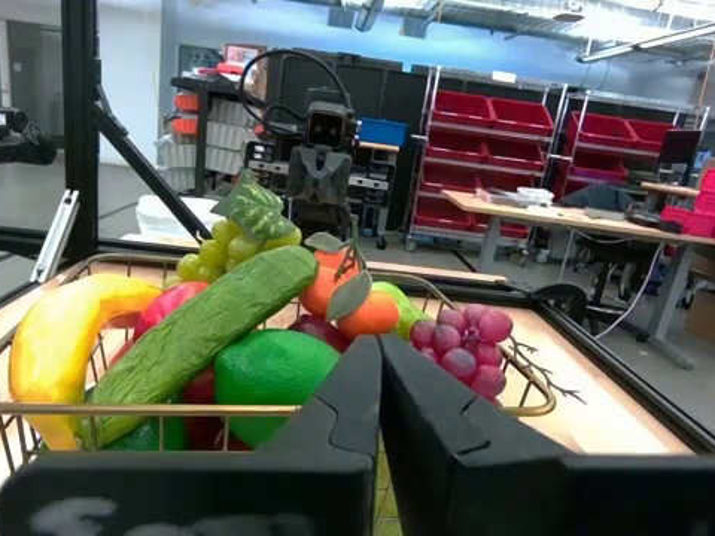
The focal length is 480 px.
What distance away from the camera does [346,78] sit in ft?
15.099

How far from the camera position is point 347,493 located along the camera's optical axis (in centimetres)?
3.5

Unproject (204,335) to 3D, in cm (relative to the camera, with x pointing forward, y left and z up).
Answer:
(23.8, 7.7, -3.4)

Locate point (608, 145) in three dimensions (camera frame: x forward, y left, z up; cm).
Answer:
(461.7, -232.5, 114.2)

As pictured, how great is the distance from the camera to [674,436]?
1.565 feet

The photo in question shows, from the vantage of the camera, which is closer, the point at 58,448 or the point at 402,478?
the point at 402,478

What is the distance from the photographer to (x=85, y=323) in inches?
9.46

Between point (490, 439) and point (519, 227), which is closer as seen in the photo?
point (490, 439)

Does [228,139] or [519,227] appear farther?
[519,227]

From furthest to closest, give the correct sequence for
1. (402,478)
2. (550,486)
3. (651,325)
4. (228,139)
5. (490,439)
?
1. (651,325)
2. (228,139)
3. (402,478)
4. (490,439)
5. (550,486)

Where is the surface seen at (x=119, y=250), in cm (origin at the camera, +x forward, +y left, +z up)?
(74.6, 37.9, 2.7)

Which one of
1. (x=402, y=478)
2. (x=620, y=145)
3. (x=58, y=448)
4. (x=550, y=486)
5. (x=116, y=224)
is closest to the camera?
(x=550, y=486)

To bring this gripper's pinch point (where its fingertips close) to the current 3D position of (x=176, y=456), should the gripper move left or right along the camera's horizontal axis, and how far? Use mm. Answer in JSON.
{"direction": "left", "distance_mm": 17}

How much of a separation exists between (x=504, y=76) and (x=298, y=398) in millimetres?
4890

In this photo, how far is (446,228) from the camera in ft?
15.125

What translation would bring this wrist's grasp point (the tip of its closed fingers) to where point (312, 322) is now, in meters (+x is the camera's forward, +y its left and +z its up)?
(0.223, 0.036, -0.018)

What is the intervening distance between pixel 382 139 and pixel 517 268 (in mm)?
1666

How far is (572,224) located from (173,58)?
14.467 feet

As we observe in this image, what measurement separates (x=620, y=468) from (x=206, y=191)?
112.30 inches

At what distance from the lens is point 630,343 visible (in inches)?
122.72

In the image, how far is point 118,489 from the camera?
34 mm

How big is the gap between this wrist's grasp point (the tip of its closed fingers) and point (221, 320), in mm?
155

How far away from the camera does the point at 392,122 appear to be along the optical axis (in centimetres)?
446.0

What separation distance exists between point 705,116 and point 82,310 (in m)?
5.926

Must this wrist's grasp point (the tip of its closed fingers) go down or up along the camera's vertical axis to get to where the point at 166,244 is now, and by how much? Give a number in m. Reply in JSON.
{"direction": "up", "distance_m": 0.058}

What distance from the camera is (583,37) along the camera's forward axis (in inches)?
201.03

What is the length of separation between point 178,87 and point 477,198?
69.06 inches
